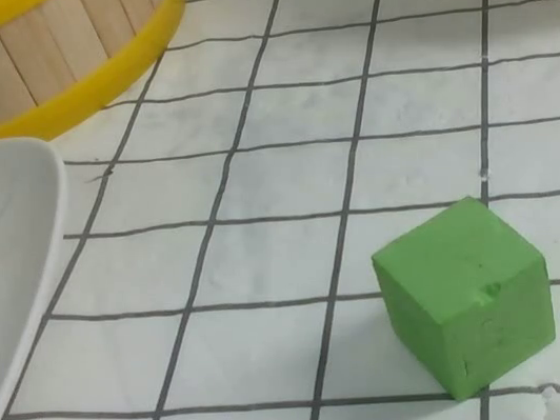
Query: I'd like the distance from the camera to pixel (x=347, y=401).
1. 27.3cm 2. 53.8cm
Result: 1
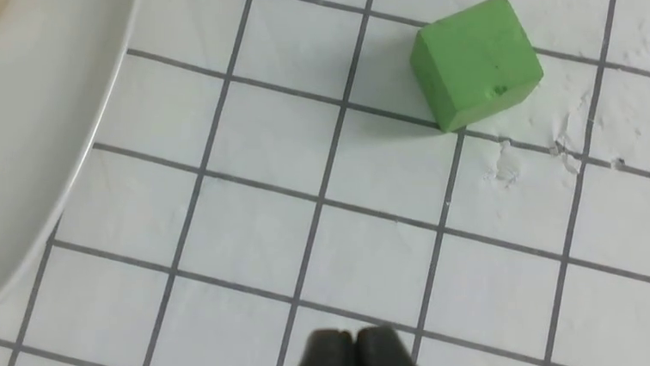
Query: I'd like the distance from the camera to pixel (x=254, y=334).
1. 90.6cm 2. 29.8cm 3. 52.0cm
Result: 2
